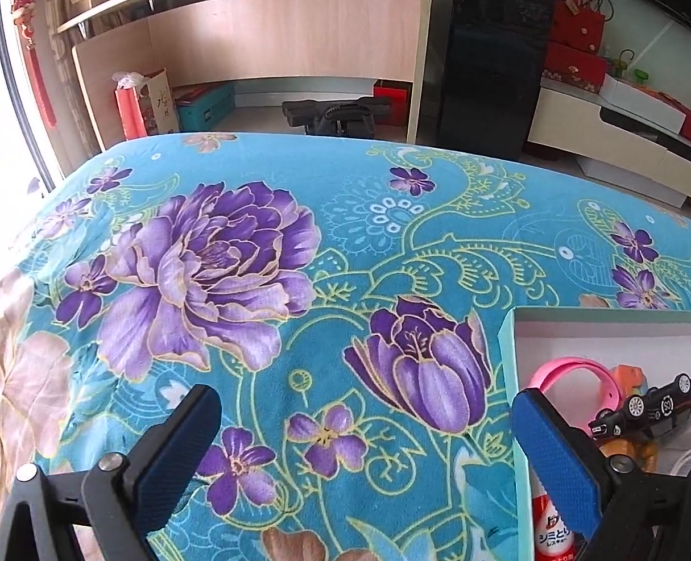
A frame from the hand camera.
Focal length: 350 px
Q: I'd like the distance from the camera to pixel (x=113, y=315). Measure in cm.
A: About 23 centimetres.
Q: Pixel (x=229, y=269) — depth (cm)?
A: It's roughly 26 centimetres from the lens.
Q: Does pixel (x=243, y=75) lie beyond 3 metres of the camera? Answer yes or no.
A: No
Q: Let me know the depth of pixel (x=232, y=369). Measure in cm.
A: That's 20 centimetres.
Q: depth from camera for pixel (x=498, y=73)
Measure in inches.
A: Roughly 37 inches from the viewpoint.
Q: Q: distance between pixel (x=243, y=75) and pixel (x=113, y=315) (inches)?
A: They're about 56 inches apart.
